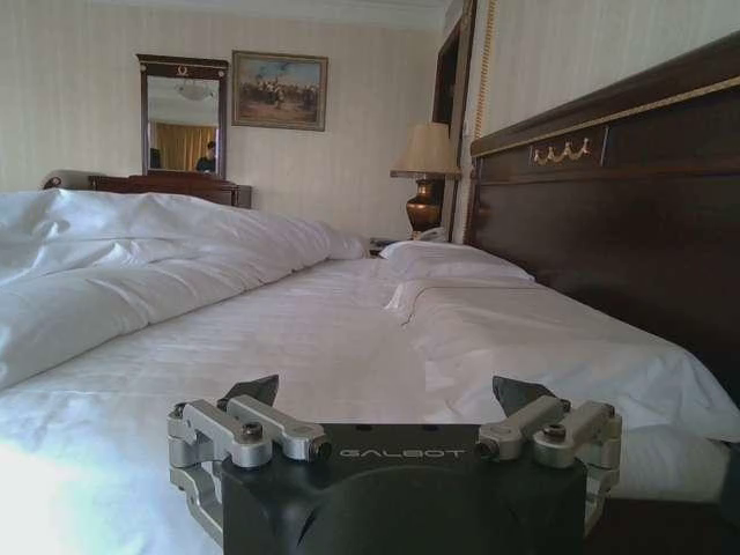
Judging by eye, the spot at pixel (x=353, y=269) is 1.8 metres from the camera.
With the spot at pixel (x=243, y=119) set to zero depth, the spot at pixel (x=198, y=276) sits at -2.7 metres.
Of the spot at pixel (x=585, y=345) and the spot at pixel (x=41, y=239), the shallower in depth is the spot at pixel (x=585, y=345).
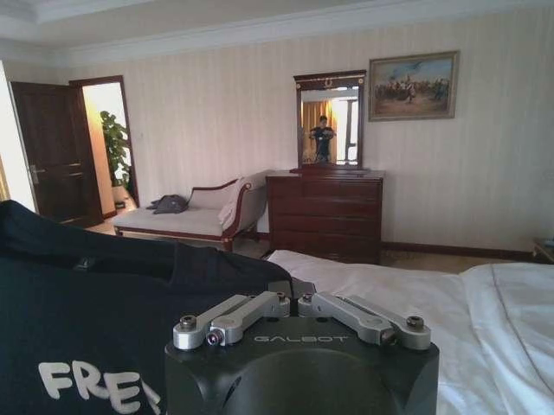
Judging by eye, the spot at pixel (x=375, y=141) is 3.4 metres from the camera.
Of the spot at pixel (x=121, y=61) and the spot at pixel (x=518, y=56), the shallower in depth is the spot at pixel (x=518, y=56).
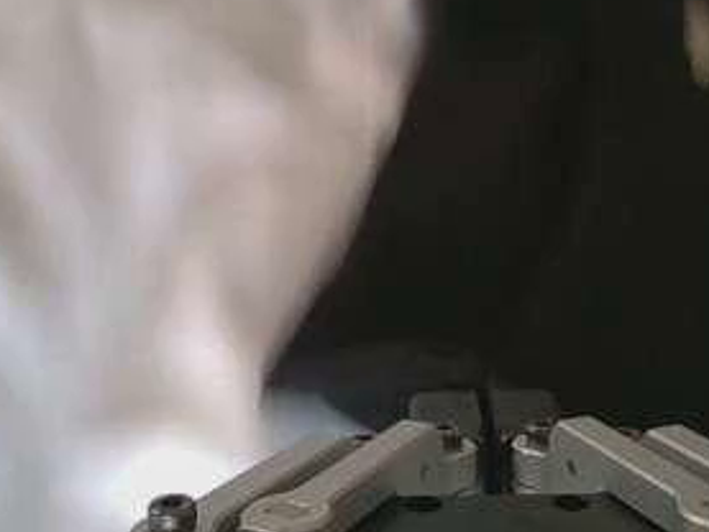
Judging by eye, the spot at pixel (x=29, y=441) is 0.3 metres from the camera.
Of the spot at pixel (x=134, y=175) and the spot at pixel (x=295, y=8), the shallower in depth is the spot at pixel (x=134, y=175).
